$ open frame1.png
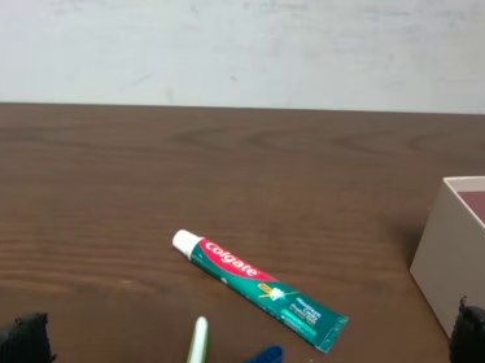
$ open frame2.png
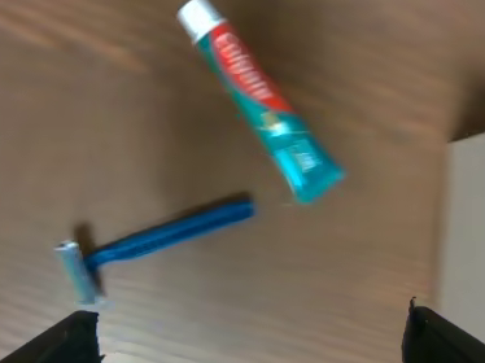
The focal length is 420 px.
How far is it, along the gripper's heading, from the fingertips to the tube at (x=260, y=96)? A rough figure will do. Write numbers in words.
Nineteen centimetres.
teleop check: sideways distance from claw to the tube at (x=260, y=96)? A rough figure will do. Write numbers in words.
Right by one centimetre.
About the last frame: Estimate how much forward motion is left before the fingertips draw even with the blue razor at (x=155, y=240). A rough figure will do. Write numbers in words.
Fourteen centimetres.
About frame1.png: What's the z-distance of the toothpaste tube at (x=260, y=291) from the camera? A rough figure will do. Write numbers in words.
Thirty centimetres.
